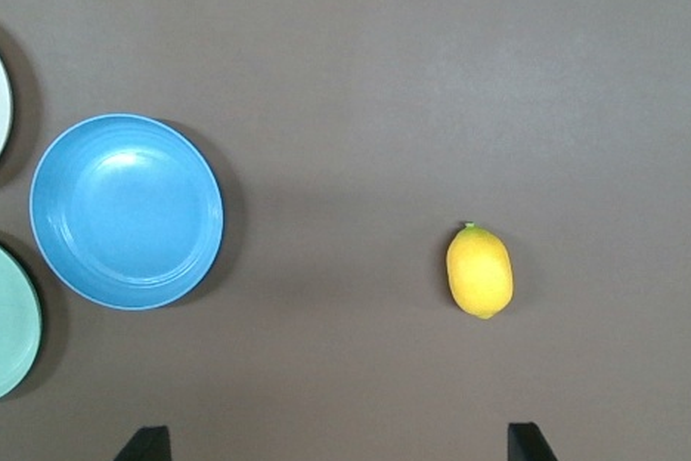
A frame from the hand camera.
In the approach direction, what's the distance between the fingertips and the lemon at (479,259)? 37.1 centimetres
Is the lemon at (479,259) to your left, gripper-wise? No
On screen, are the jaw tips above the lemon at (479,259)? No
